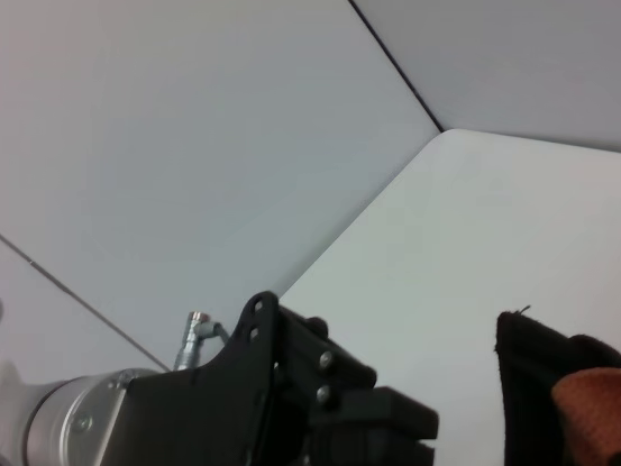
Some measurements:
1. Guess how far the spot at x=538, y=88 is from the lens. Report lengths in mm. Digits only.
592
2. What distance is the spot at x=316, y=121 from the camera at in mm? Digits only.
725
3. Depth to the spot at x=347, y=155, please. Report lengths in mm. Digits only.
749
4. Camera distance of the spot at x=487, y=185 in mm? Digits only.
638
5. Could you estimate how far the spot at x=16, y=122 is from the camera in mm? Digits only.
608
